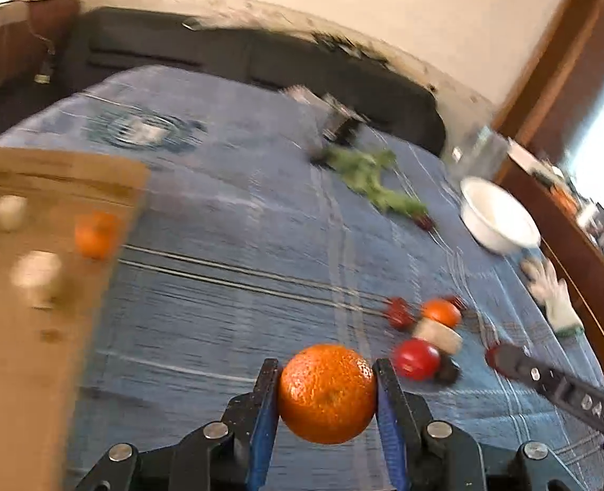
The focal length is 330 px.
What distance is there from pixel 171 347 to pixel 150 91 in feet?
1.534

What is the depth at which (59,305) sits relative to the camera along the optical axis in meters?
0.156

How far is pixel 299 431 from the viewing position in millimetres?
98

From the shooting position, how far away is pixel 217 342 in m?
0.185

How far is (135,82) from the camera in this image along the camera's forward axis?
471mm

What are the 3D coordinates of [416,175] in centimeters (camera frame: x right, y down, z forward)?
(20.1, -12.8, 54.8)

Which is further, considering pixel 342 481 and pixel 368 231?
pixel 368 231

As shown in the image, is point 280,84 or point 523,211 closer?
point 523,211

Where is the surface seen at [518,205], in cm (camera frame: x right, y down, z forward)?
(36.7, -7.9, 46.7)

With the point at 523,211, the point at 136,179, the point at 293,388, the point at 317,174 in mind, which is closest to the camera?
the point at 293,388

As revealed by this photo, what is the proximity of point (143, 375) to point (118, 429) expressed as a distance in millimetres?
34

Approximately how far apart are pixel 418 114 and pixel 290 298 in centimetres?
131.6

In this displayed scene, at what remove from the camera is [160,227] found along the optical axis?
0.797ft

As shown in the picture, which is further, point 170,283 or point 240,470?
point 170,283

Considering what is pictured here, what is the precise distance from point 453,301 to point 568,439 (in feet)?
0.649

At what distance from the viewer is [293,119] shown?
54.7cm

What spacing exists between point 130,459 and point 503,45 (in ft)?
6.319

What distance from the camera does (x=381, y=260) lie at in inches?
11.70

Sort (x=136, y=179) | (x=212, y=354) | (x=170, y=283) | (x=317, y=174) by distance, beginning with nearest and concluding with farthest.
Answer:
1. (x=212, y=354)
2. (x=170, y=283)
3. (x=136, y=179)
4. (x=317, y=174)

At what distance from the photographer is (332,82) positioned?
122.2cm

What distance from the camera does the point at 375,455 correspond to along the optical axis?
0.156 m

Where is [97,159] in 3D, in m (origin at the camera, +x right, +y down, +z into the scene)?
(-0.167, -0.074, 0.222)

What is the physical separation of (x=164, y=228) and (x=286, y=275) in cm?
10.5
